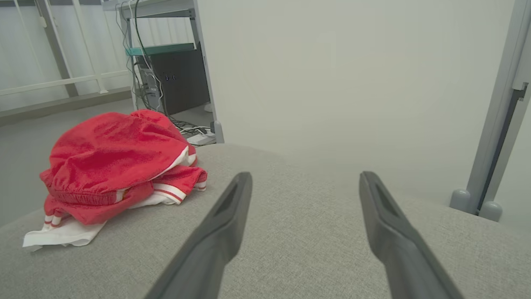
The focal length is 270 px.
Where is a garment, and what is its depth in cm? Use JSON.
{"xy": [122, 156], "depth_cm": 36.5}
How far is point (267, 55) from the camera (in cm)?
85.7
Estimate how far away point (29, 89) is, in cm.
213.0
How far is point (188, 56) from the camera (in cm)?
214.3
